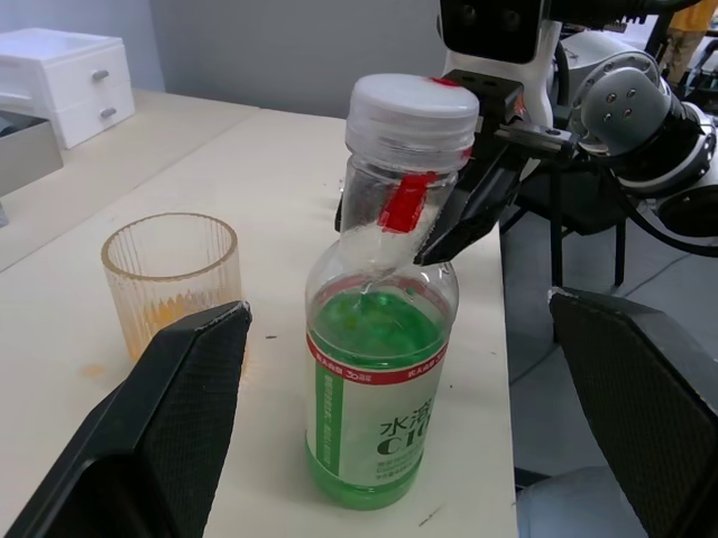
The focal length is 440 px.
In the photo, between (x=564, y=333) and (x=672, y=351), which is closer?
(x=672, y=351)

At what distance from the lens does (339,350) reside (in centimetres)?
16.6

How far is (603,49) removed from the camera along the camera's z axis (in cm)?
25.6

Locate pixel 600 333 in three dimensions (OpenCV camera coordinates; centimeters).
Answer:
(4.5, 1.2, 8.0)

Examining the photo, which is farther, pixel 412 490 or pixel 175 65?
pixel 175 65

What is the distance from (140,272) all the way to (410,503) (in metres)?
0.19

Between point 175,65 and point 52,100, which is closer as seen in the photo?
point 52,100

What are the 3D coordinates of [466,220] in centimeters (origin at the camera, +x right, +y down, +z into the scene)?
(3.9, -1.7, 15.4)

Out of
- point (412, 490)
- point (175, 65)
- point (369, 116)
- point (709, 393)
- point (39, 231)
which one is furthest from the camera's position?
point (175, 65)

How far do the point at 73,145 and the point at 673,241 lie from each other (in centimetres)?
63.8

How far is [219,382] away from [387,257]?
0.08 metres

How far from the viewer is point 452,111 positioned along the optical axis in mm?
123

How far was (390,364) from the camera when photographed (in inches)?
6.49

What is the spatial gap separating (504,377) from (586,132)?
0.17m

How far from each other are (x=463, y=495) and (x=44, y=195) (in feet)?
1.57

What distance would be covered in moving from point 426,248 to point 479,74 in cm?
9.2

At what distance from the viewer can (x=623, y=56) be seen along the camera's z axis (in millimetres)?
255

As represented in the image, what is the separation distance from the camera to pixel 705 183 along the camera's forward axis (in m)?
0.28

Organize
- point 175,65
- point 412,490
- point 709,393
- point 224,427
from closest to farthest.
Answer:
point 709,393 → point 224,427 → point 412,490 → point 175,65

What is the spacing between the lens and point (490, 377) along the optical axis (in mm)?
296

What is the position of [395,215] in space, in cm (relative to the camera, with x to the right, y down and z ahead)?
(1.3, -1.6, 14.0)

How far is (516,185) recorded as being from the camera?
178 mm

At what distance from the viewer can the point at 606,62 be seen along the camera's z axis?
25.4 centimetres
